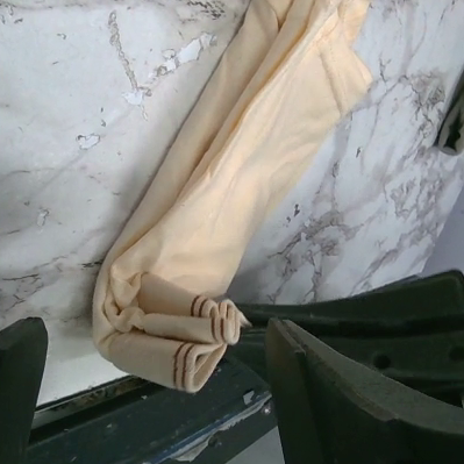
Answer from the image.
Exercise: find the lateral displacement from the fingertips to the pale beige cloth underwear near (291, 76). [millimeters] right by 56 mm
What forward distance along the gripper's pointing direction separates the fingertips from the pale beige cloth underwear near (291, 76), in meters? 0.103 m
